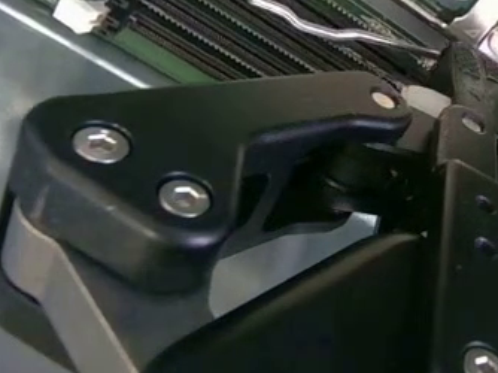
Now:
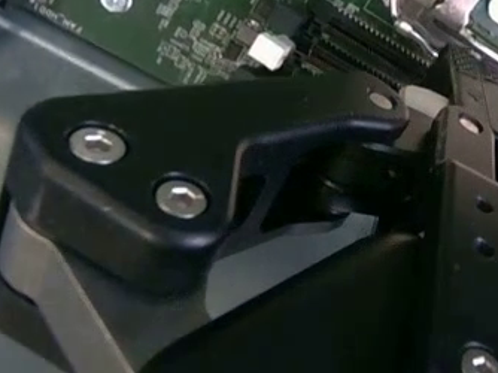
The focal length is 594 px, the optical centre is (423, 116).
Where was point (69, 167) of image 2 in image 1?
on the gripper
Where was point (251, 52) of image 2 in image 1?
out of view
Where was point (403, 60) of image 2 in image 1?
out of view
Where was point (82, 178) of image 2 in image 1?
on the gripper
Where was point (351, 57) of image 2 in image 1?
out of view
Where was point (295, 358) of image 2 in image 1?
on the gripper
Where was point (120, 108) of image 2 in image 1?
on the gripper
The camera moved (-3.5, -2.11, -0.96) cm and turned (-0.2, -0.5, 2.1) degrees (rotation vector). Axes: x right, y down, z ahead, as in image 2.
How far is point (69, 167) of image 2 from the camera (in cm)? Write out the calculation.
Match in image 1: it moves with the camera, so can't triangulate
Estimated depth ≈ 6.6 cm
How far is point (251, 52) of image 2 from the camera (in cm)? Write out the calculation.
Match in image 1: out of view, so can't triangulate
Estimated depth ≈ 14.5 cm
